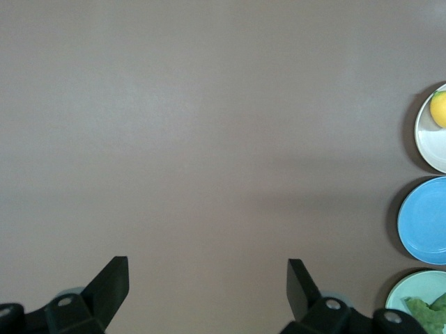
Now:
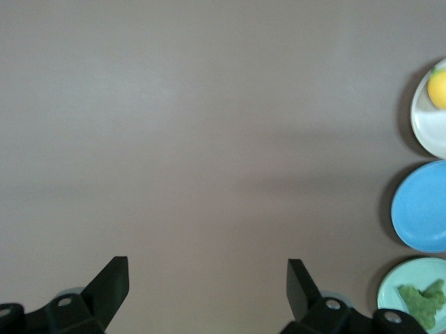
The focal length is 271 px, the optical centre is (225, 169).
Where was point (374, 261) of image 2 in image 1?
[381, 272]
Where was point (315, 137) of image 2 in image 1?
[325, 151]
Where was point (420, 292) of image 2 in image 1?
[427, 305]
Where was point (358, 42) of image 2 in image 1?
[366, 66]
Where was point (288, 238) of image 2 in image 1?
[299, 247]
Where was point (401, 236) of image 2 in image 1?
[408, 248]
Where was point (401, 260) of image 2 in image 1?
[408, 272]
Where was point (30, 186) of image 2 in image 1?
[57, 189]
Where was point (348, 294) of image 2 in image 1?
[356, 305]
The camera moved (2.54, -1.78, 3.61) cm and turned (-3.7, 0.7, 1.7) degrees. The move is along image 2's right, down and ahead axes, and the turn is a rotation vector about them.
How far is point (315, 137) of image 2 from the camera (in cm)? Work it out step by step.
In image 1: (325, 151)
Lens distortion: small
Corrected for the turn = (325, 151) rotated by (3.7, -0.7, -1.7) degrees = (321, 131)
Disparity in x = 321 − 315 = 6 px, too small to triangulate
Estimated depth ≈ 52.9 cm
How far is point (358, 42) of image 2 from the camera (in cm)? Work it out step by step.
In image 1: (366, 66)
Lens distortion: small
Corrected for the turn = (366, 66) rotated by (3.7, -0.7, -1.7) degrees = (362, 42)
Disparity in x = 362 − 358 = 4 px, too small to triangulate
Estimated depth ≈ 49.6 cm
